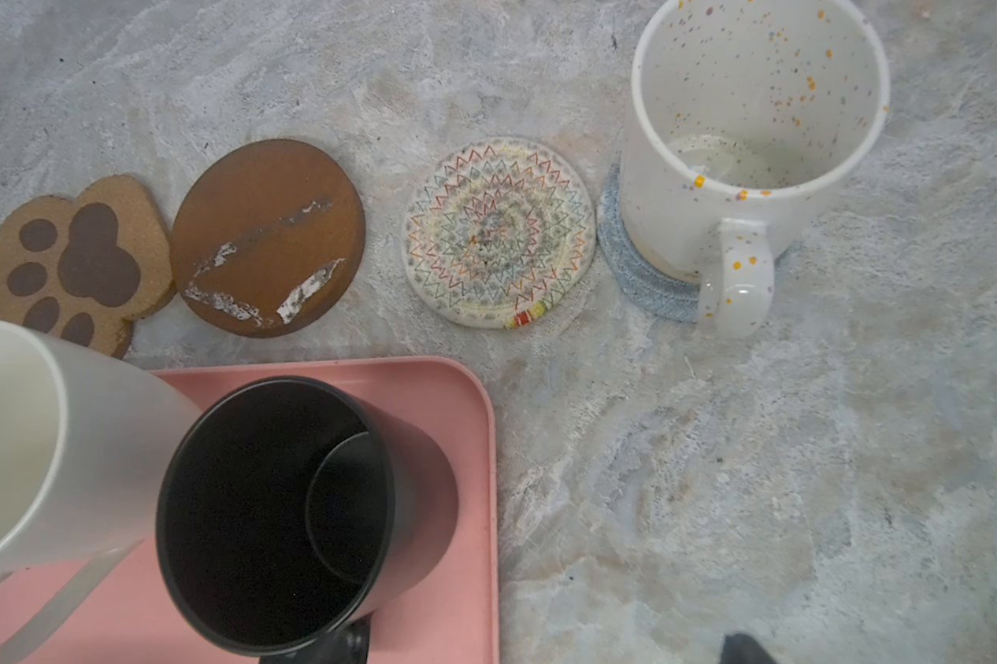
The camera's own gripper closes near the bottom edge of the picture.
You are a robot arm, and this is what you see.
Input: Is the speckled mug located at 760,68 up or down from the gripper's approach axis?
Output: up
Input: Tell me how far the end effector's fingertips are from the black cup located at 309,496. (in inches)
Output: about 8.0 in
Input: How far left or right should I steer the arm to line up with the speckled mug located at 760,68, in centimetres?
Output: 9.6 cm right
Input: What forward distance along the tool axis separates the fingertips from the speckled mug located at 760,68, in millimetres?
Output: about 205 mm
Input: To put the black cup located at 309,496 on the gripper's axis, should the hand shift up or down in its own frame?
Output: down
